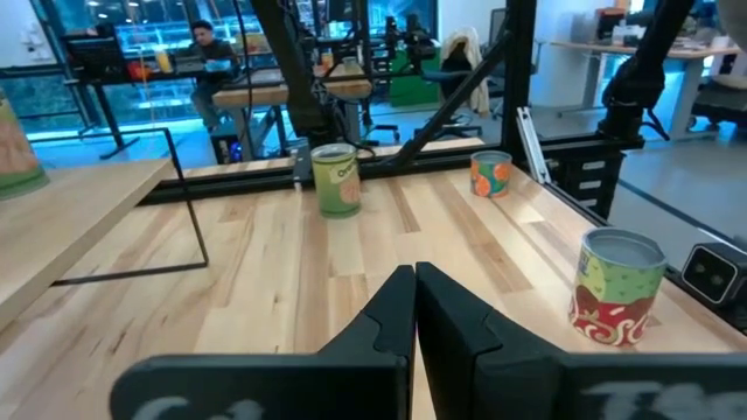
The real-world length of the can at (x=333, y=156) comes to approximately 12 centimetres.
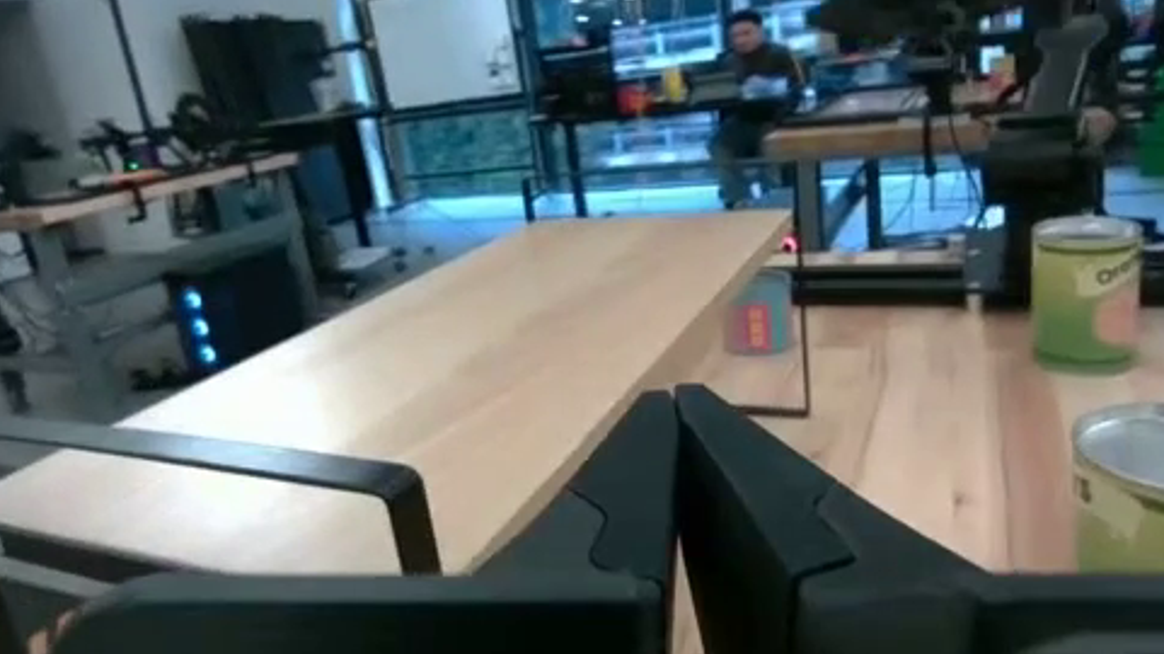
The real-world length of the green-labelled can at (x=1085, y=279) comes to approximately 11 centimetres.
